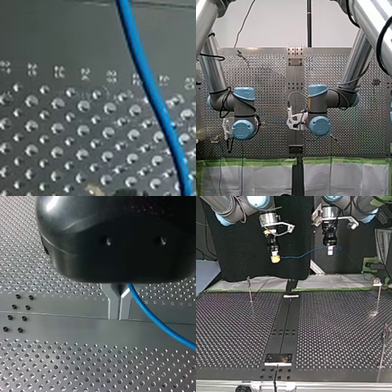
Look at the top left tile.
Question: Is the point at [41, 185] less than 93 centimetres from the camera? (Y/N)
Answer: Y

Question: Give me the range from the camera to the point at [187, 14]. I need it in centimetres.
Answer: Roughly 42.3 centimetres

Question: Give the depth of the point at [154, 54] relative to the camera. I need it in centimetres.
Answer: Roughly 43.4 centimetres

Question: Camera-to-point at [16, 33] range, in centimetres?
Answer: Roughly 44.8 centimetres

Question: What's the camera depth reading for the point at [98, 185], in centimetres?
Answer: Roughly 46.3 centimetres

Question: How far away does the point at [65, 59] sit from the point where this was shot, in centimetres?
Answer: Roughly 44.6 centimetres

Question: Could you estimate how far the point at [151, 29] is from the camera, in centimetres?
Answer: Roughly 43.1 centimetres

